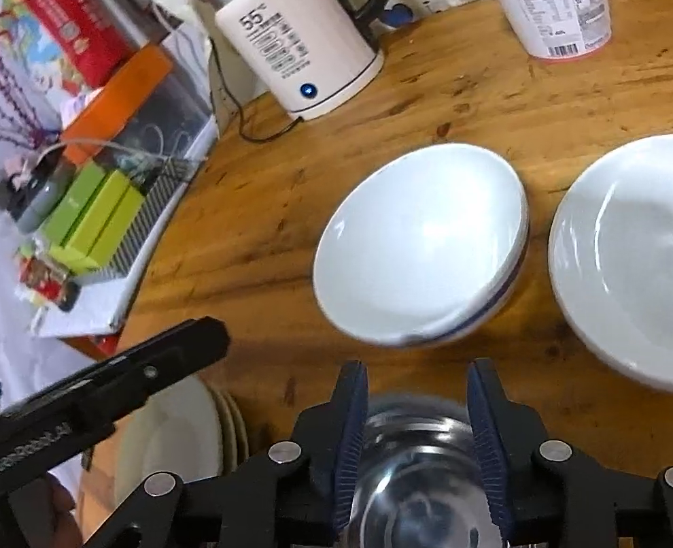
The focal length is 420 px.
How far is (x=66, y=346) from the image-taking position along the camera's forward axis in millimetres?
1067

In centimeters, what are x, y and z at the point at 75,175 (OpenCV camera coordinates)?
(-48.1, -16.7, 63.5)

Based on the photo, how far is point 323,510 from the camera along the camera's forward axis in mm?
67

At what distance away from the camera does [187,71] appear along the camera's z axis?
0.750 m

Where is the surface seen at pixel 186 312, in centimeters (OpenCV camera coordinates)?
(-15.6, 3.9, 41.2)

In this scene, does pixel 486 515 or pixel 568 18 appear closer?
pixel 486 515

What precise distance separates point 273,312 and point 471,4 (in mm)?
458

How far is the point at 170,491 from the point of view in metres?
0.069

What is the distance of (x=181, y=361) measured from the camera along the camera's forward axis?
0.158 meters

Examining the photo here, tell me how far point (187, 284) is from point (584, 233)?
0.399 m

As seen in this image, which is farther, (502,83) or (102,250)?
(102,250)

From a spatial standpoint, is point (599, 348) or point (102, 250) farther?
point (102, 250)

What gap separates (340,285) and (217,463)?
0.132m

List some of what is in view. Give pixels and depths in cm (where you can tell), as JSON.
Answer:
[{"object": "orange-lidded bin", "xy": [124, 87], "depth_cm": 62.1}, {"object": "red printed box", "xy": [66, 19]}, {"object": "steel bowl", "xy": [419, 543], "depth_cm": 16.7}]

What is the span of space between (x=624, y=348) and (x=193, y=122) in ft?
2.765

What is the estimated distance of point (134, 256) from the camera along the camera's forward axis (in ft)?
2.009

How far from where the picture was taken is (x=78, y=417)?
10.9 cm

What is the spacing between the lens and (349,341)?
262 mm
